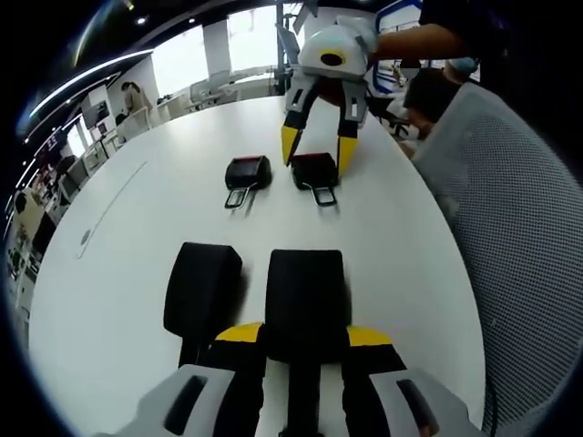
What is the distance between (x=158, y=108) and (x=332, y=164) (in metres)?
2.809

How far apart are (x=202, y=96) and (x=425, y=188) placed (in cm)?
285.7

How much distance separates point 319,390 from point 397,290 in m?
0.099

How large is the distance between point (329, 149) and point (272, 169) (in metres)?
0.098

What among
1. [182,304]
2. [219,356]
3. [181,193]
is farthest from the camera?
[181,193]

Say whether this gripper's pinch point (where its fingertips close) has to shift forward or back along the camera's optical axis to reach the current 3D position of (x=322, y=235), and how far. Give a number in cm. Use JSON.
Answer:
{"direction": "forward", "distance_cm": 6.5}

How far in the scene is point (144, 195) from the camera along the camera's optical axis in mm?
252

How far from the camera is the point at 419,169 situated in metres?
0.250

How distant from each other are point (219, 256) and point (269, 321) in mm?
64

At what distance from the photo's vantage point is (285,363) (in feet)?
0.368

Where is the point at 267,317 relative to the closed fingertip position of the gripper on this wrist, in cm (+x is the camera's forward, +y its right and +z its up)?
(-1.3, -2.2, 0.9)

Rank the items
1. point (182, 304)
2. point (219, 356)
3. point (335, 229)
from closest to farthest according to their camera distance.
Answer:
point (219, 356) → point (182, 304) → point (335, 229)

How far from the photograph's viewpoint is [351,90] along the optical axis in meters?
0.188

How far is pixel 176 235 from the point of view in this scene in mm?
191

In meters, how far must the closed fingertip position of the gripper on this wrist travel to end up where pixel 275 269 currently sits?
0.039

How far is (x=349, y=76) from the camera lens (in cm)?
16.9

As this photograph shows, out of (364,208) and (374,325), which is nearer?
(374,325)

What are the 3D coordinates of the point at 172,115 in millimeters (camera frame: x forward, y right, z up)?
(1897, -1774, 1624)

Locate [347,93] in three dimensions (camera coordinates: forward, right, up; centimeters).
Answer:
(19.0, 5.9, 17.2)

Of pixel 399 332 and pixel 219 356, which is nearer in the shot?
pixel 219 356

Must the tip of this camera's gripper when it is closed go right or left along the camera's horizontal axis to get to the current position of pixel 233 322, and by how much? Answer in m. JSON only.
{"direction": "left", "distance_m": 0.055}

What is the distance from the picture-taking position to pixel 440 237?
16.9 cm

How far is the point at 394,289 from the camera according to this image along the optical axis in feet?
0.464

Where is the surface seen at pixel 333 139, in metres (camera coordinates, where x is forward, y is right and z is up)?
(0.305, 0.059, 0.159)

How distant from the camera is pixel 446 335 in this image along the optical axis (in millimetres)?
108

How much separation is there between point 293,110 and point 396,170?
16.4 centimetres

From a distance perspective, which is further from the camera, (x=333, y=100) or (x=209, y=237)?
(x=333, y=100)
